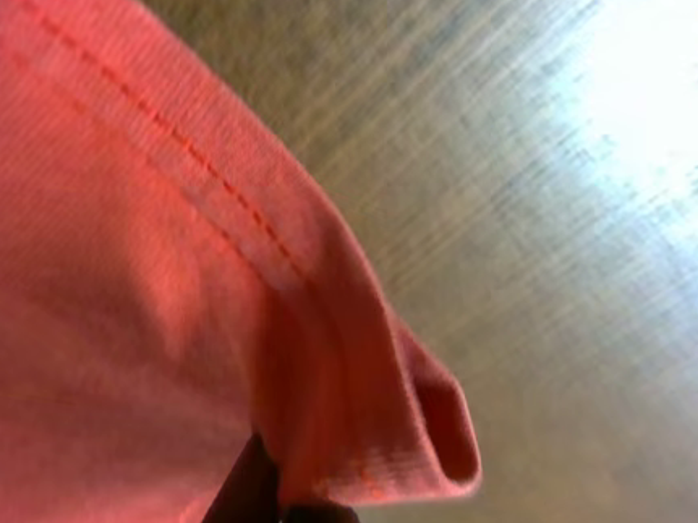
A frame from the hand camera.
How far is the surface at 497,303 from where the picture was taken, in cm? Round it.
Around 10 cm.

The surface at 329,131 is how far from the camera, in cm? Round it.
Around 7 cm.

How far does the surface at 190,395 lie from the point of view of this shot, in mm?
Around 91 mm.

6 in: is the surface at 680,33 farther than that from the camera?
No.

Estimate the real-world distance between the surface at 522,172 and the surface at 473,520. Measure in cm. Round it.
Around 9 cm.

